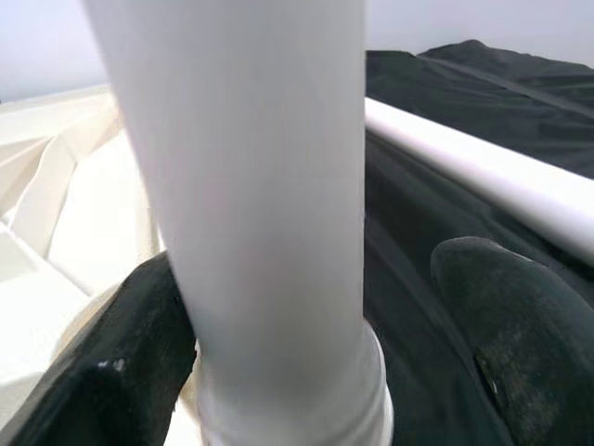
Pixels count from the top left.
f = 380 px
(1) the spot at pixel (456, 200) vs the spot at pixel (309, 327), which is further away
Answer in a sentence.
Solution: The spot at pixel (456, 200) is the farther one.
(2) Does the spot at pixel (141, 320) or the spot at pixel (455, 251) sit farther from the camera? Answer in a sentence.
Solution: The spot at pixel (455, 251) is the more distant one.
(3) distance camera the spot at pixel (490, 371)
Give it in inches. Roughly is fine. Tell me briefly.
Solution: Maybe 3 inches.
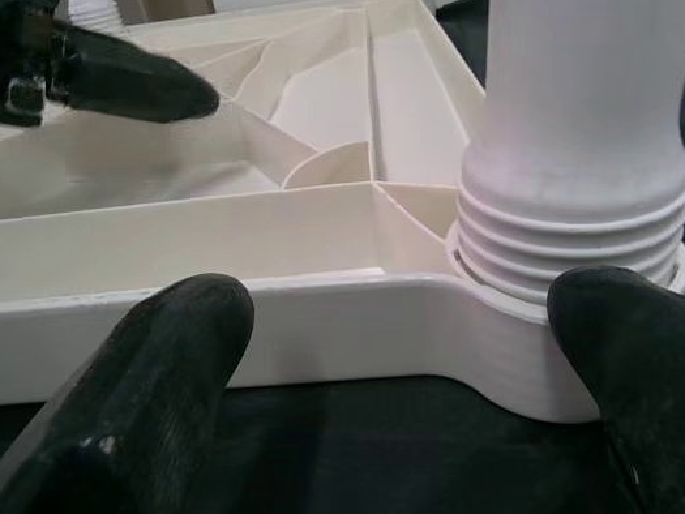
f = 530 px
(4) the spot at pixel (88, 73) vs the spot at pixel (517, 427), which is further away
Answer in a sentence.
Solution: The spot at pixel (88, 73) is the farther one.
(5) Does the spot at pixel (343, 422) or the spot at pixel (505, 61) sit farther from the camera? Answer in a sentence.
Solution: The spot at pixel (343, 422) is the more distant one.
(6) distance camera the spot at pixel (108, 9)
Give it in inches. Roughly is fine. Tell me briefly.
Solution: Maybe 19 inches.
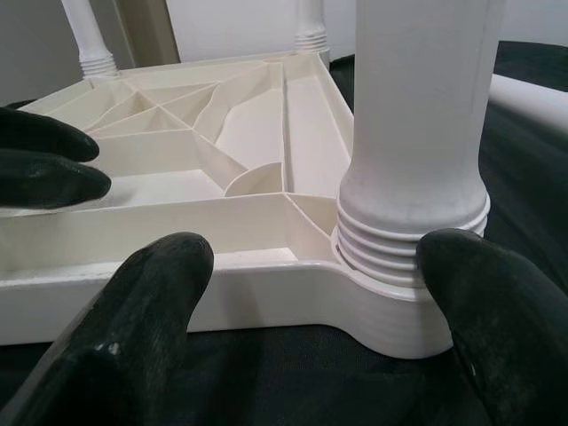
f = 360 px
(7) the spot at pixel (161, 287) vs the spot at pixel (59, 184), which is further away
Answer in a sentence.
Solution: The spot at pixel (59, 184) is the farther one.
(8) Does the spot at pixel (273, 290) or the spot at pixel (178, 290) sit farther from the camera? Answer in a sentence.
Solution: The spot at pixel (273, 290) is the more distant one.
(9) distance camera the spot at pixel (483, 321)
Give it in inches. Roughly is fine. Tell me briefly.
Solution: Maybe 3 inches.
